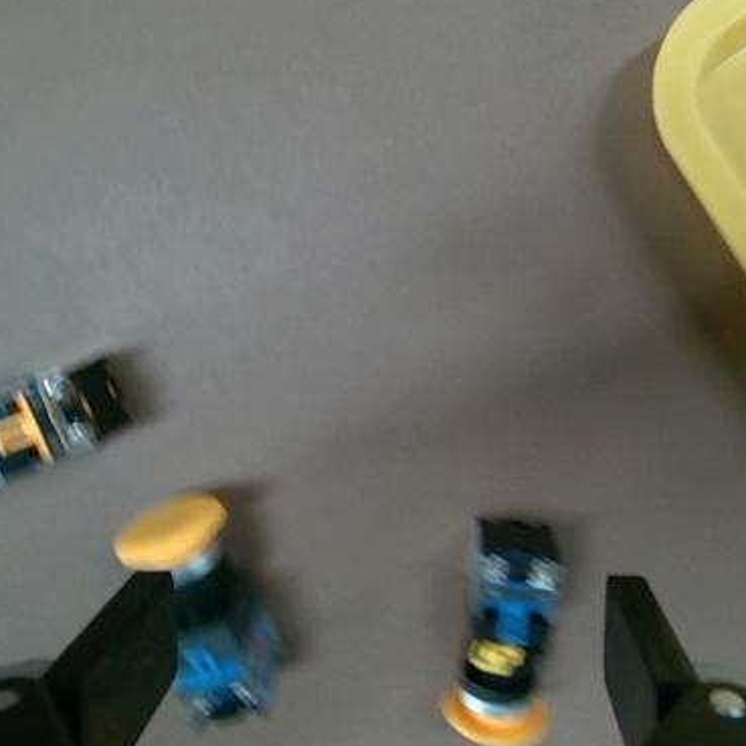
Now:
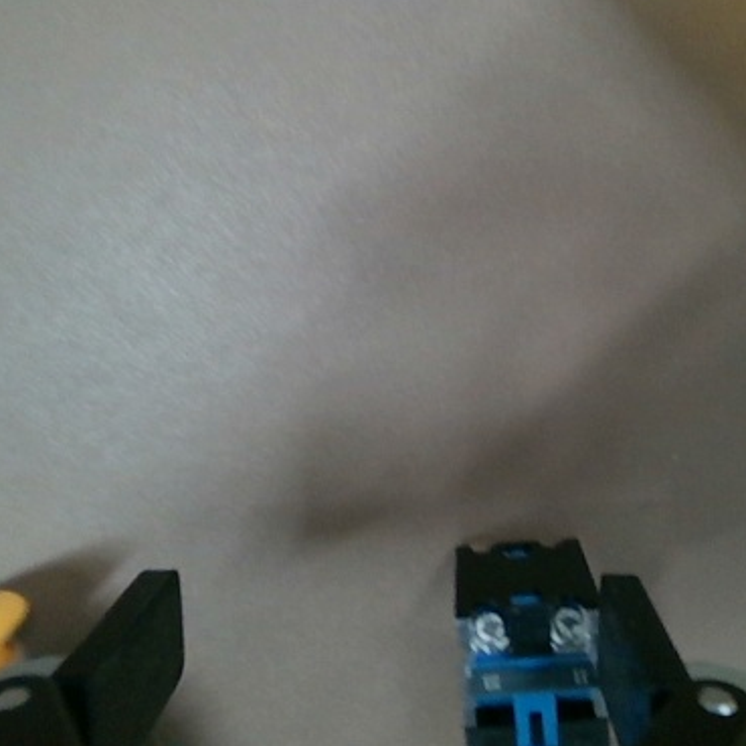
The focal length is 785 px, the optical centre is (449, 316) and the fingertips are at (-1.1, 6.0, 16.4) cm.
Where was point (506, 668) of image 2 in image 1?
[502, 587]
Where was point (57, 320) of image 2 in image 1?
[264, 335]
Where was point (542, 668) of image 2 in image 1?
[522, 590]
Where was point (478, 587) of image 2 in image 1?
[493, 542]
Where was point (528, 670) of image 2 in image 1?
[514, 590]
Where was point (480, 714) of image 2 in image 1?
[487, 612]
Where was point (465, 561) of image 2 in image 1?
[487, 527]
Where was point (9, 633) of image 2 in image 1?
[215, 526]
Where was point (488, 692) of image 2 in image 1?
[491, 599]
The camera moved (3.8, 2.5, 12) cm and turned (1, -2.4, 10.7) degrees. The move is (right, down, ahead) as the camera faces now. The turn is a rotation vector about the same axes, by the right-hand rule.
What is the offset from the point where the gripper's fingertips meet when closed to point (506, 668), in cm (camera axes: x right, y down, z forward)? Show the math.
Same point in image 1: (502, 587)
Lens distortion: small
With the camera's turn undone = (502, 587) rotated by (-1, 2.4, -10.7) degrees = (587, 586)
Shift in y = 586 - 668 = -82 px
Pixels from centre = 586 - 316 = 270 px
Depth = (focal length · move down - pixels from centre · move ahead) / shift = (785 · 2.5 - 270 · 12) / (-82) = (1962.5 - 3240) / (-82) = -1277.5 / (-82) = 15.6 cm
Right of the camera = (x - centre x) · depth / focal length = (506 - 449) · 15.6 / 785 = 1.1 cm
Down from the camera = (y - centre y) · depth / focal length = (668 - 316) · 15.6 / 785 = 7.0 cm
Offset = (right, down, depth) - fingertips = (1.1, 7.0, 15.6) - (-1.1, 6.0, 16.4) = (2.2, 1.0, -0.8) cm
Between the fingers? maybe
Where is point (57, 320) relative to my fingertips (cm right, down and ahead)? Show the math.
Same point in image 1: (264, 335)
Lens distortion: small
With the camera's turn undone = (264, 335) rotated by (-1, 2.4, -10.7) degrees = (306, 379)
Shift in x = 306 - 57 = 249 px
Pixels from centre = 306 - 449 = -143 px
Depth = (focal length · move right - pixels from centre · move ahead) / shift = (785 · 3.8 - (-143) · 12) / 249 = (2983 - (-1716)) / 249 = 4699 / 249 = 18.9 cm
Right of the camera = (x - centre x) · depth / focal length = (57 - 449) · 18.9 / 785 = -9.4 cm
Down from the camera = (y - centre y) · depth / focal length = (320 - 316) · 18.9 / 785 = 0.1 cm
Offset = (right, down, depth) - fingertips = (-9.4, 0.1, 18.9) - (-1.1, 6.0, 16.4) = (-8.3, -5.9, 2.5) cm
Between the fingers? no
